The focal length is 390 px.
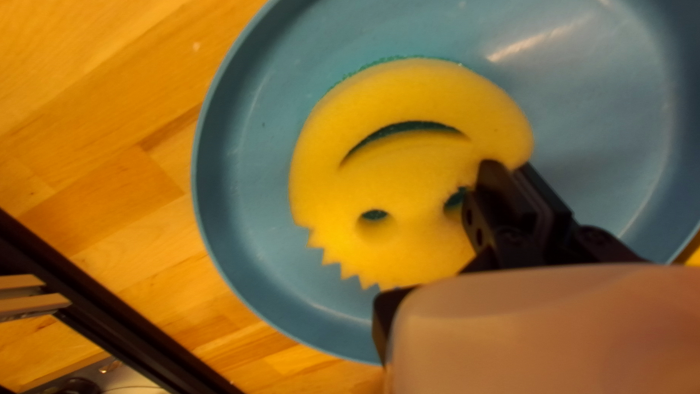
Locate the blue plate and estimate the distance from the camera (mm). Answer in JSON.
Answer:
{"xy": [270, 124], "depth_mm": 180}

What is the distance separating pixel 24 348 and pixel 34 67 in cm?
22.0

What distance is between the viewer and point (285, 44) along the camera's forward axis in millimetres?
160

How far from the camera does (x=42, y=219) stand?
21.2cm

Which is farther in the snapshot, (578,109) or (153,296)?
(153,296)

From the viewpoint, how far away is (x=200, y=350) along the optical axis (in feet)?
0.93

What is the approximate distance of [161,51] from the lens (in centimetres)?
16.5

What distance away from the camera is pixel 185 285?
0.24 m

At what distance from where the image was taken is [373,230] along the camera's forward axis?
178mm

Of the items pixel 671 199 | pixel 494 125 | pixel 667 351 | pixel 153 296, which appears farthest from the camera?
pixel 153 296

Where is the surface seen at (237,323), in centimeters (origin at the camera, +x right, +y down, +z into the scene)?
(-7.5, 8.9, 26.6)

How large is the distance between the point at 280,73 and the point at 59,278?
0.579 feet

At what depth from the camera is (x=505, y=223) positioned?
0.402ft

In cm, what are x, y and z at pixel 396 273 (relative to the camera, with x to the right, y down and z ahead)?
(2.3, 3.8, 18.2)

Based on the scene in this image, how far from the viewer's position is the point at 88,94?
0.17 meters

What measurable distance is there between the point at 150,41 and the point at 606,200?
0.780ft

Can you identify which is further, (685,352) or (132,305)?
(132,305)

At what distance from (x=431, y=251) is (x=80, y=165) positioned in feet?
0.58
